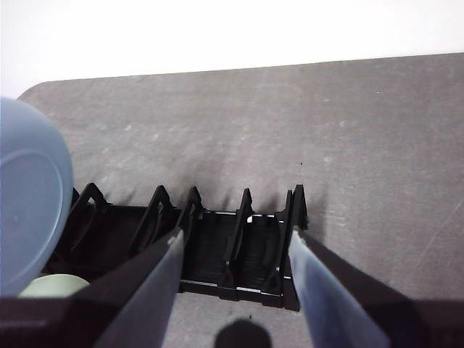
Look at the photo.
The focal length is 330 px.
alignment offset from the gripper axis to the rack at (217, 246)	left 2.5 cm, down 17.2 cm
